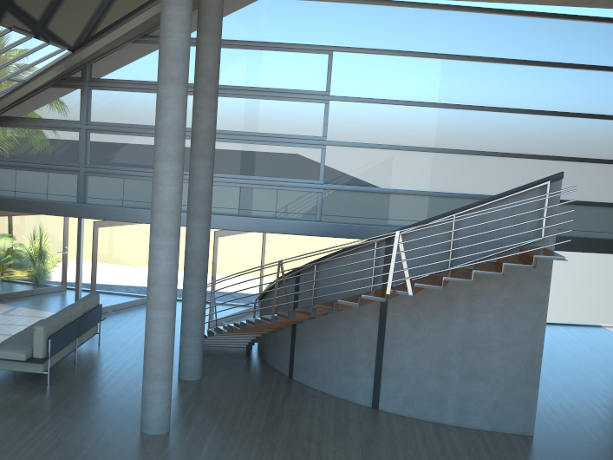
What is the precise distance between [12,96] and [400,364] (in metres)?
9.35

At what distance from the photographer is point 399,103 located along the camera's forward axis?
15.5m

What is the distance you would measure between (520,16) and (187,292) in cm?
895

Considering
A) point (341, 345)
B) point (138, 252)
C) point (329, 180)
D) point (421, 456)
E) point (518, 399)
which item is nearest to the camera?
point (421, 456)

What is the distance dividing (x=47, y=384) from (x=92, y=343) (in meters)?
2.51

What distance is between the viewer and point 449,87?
15673mm

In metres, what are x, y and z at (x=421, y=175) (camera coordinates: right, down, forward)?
(2.34, -1.10, 15.82)

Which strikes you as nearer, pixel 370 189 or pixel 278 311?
pixel 278 311

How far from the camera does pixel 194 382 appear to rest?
1188cm

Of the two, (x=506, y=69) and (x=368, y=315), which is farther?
(x=506, y=69)

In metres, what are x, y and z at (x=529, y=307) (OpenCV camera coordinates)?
(3.01, 1.05, 10.62)

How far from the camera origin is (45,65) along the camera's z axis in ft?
46.7

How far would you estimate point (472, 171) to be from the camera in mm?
15944

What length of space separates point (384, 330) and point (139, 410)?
144 inches

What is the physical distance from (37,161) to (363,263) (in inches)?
325

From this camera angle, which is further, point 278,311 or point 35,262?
point 35,262

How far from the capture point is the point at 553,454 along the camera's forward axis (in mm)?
10187

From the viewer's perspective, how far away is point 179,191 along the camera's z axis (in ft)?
30.9

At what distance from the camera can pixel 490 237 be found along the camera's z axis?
1059 centimetres

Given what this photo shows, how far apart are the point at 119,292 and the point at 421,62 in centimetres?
792

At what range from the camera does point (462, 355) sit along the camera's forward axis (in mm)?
10806

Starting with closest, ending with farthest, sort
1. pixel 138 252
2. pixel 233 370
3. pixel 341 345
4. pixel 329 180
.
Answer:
pixel 341 345
pixel 233 370
pixel 329 180
pixel 138 252

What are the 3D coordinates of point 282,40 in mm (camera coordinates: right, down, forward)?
(-489, -3774, 15347)
